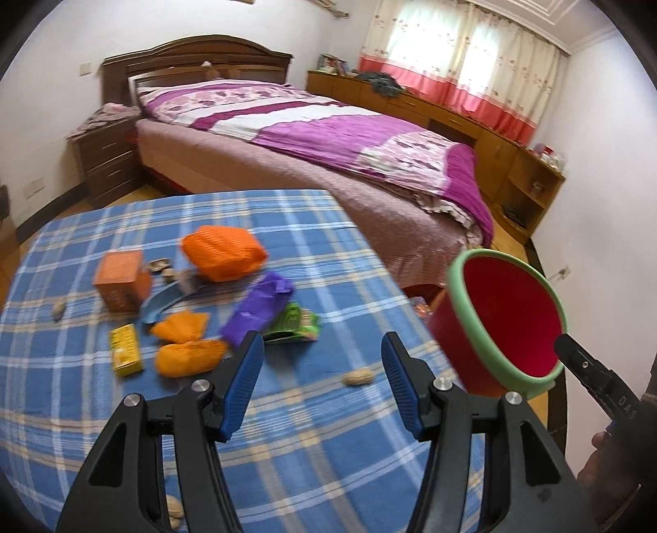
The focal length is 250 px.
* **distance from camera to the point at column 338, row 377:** 20.8 centimeters
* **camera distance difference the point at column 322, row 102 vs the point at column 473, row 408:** 176.3 centimeters
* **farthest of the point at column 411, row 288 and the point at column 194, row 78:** The point at column 194, row 78
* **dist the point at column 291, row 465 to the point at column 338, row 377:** 8.9 centimeters
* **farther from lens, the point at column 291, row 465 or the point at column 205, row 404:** The point at column 291, row 465
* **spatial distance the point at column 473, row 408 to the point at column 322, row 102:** 232.0 centimeters
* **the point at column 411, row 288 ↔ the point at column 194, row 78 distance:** 216.7 centimeters
